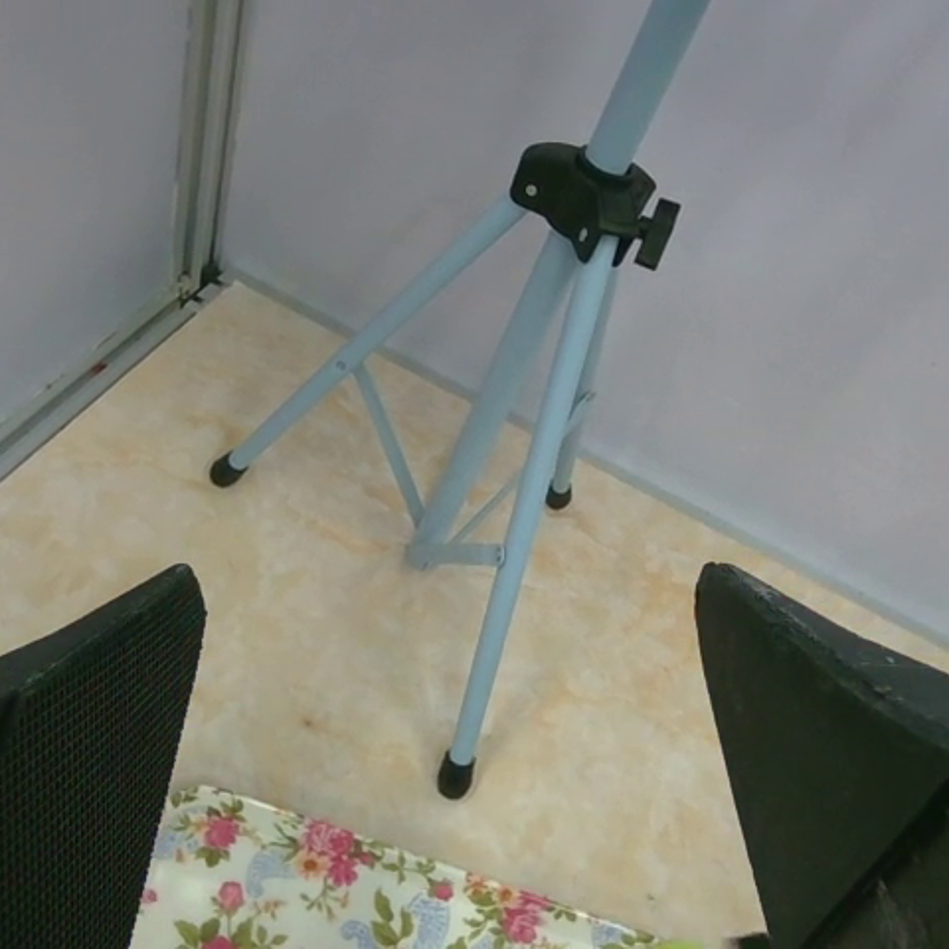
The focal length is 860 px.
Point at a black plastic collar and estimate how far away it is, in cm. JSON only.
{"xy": [596, 198], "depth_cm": 34.1}
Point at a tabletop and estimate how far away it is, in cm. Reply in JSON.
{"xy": [279, 882], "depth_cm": 42.1}
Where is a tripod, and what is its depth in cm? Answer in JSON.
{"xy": [552, 435], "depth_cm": 38.0}
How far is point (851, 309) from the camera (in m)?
0.580
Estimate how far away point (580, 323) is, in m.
0.359
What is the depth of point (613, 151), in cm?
33.9
